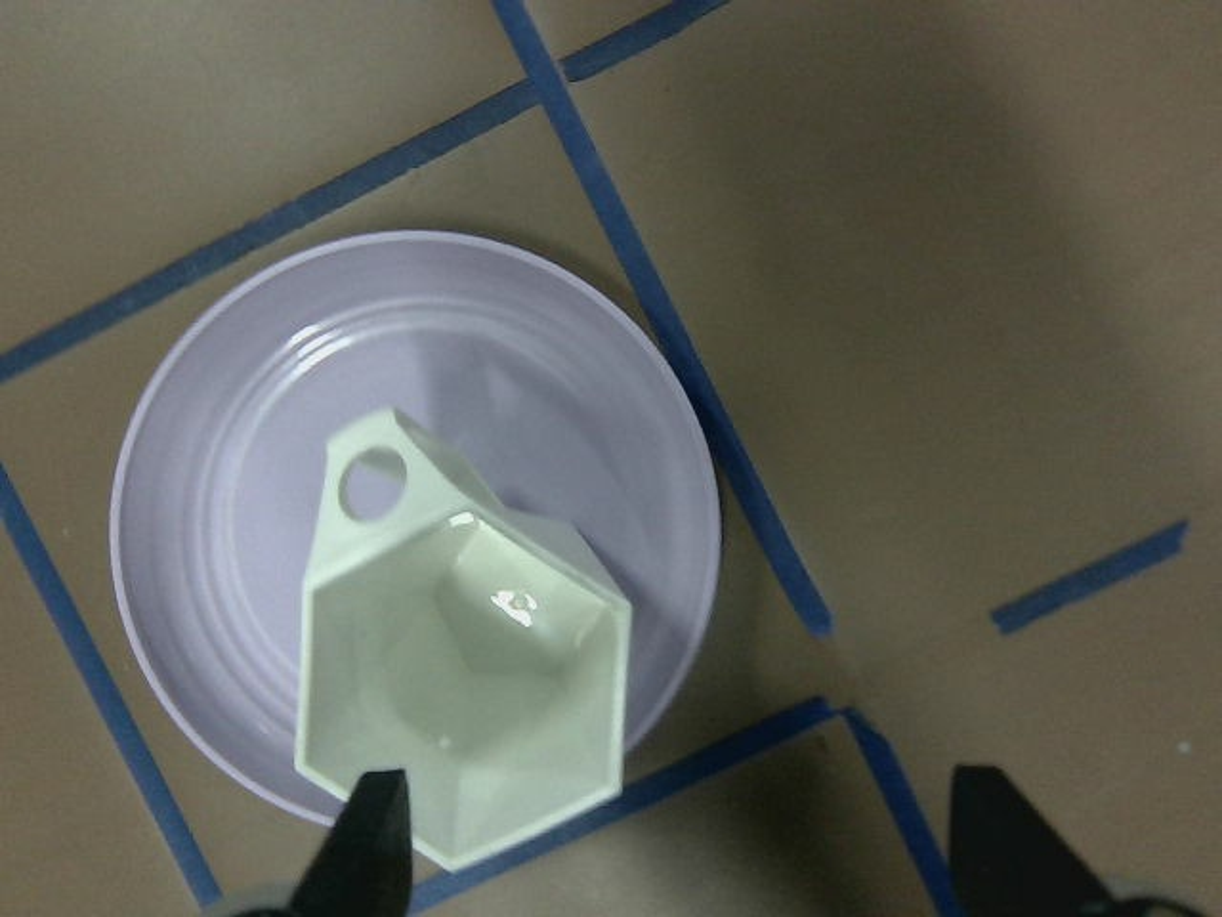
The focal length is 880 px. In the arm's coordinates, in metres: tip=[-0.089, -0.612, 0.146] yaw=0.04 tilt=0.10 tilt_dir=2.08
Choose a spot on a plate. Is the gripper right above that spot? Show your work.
Plate: pixel (464, 333)
Where the gripper would land: (671, 624)
Error right in the image ≈ -0.070 m
Error up in the image ≈ 0.100 m
Image right, in the arm's axes = (cos(yaw), sin(yaw)) = (cos(0.04), sin(0.04)) = (0.999, 0.040)
Image up, in the arm's axes = (-sin(yaw), cos(yaw)) = (-0.040, 0.999)
Move = error right × image right + error up × image up = -0.070 × (0.999, 0.040) + 0.100 × (-0.040, 0.999) = (-0.074, 0.097) m
New position = tip + move = (-0.089, -0.612) + (-0.074, 0.097) = (-0.163, -0.515) m
Distance to move = √((-0.074)² + 0.097²) = 0.122 m
Lined up (within 0.02 m)? 0.122 ≥ 0.02, so no
